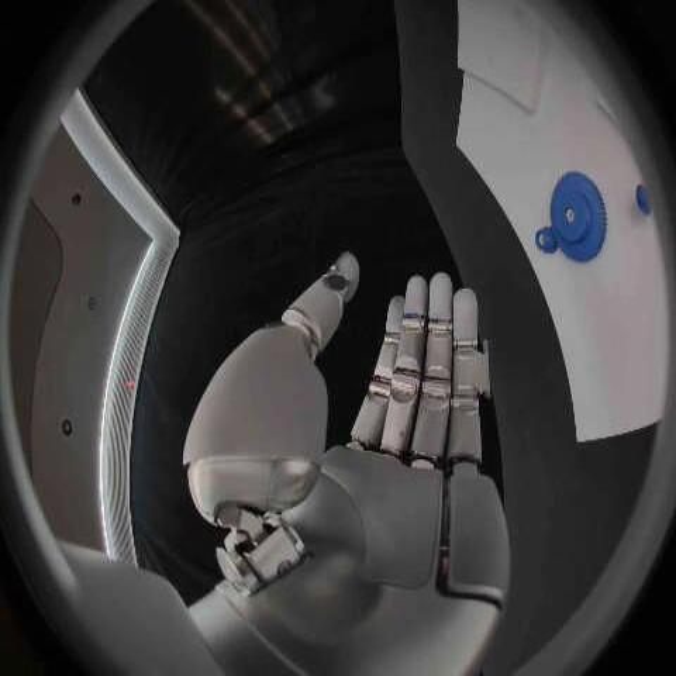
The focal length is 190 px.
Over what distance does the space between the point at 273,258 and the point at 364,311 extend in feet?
1.548

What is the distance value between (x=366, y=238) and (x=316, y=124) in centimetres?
67.1

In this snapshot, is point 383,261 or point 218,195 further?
point 218,195

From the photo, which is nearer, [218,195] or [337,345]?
[337,345]

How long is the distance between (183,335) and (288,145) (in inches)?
41.13

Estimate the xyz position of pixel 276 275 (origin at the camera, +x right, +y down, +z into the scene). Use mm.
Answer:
(-276, -219, 790)

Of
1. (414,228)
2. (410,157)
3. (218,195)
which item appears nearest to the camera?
(410,157)

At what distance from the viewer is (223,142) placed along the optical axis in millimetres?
763

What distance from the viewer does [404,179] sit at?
80.5cm

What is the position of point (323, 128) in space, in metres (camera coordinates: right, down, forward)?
(-0.097, -0.944, 0.837)

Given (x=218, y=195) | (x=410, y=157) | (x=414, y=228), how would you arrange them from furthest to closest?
(x=218, y=195) > (x=414, y=228) > (x=410, y=157)

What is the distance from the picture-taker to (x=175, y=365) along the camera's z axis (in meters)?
0.800

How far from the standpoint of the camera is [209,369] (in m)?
0.740

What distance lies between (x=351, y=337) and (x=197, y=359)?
73.6 cm

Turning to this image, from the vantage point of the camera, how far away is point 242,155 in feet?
2.846

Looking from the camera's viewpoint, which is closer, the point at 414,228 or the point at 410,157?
the point at 410,157

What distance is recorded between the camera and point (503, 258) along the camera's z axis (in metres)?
0.210

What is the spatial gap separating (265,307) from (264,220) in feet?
1.486

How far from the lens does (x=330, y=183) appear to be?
0.891 meters

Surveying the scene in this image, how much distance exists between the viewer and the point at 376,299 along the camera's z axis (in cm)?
65.6

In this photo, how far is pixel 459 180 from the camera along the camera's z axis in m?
0.277

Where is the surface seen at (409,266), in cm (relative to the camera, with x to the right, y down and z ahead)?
(25.1, -21.1, 66.2)

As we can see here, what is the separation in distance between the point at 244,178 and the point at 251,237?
430 millimetres
